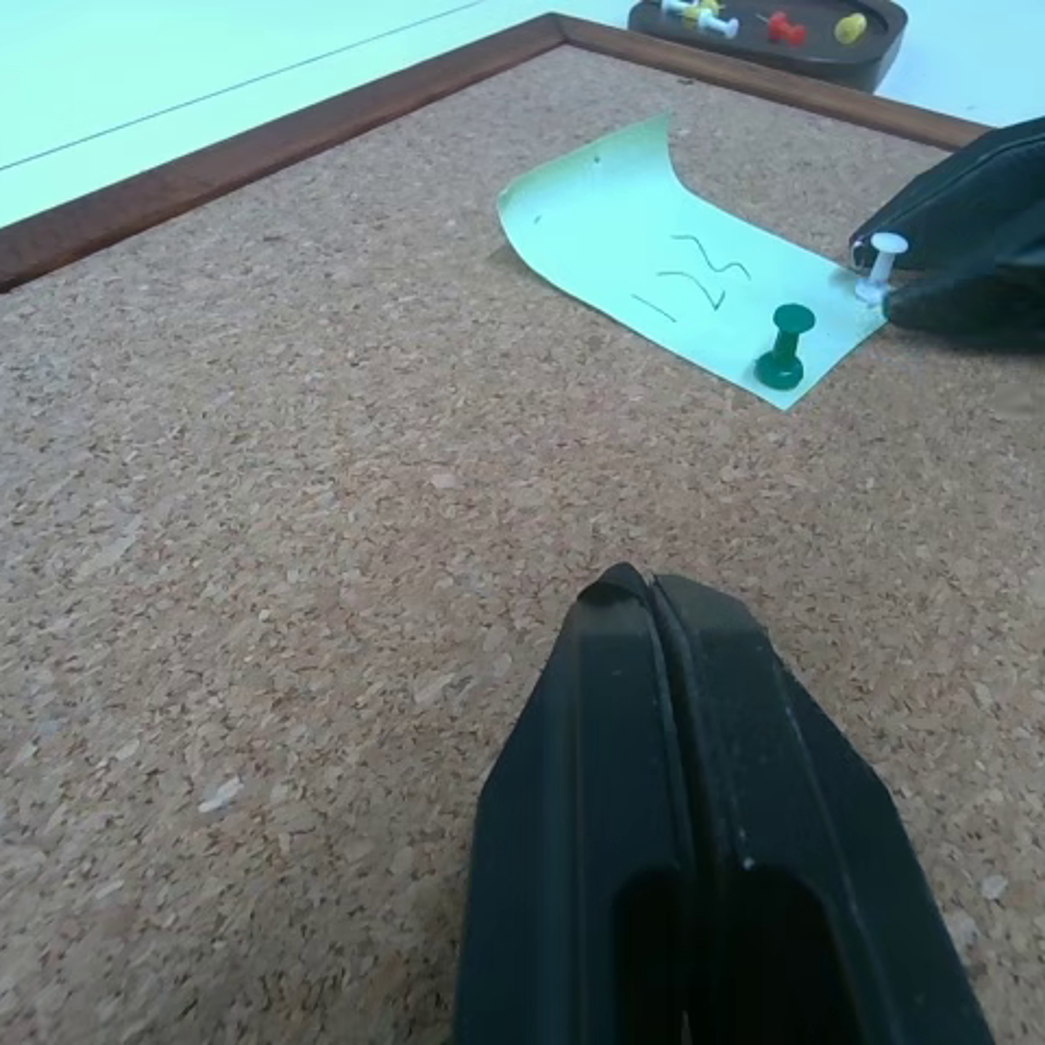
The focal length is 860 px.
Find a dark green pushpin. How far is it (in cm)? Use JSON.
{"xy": [778, 369], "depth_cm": 14.9}
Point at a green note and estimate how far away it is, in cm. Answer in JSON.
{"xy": [604, 218], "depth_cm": 18.8}
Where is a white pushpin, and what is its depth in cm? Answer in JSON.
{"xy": [889, 244], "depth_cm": 16.5}
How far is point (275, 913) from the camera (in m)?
0.085
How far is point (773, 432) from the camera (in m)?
0.141
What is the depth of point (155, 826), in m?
0.090
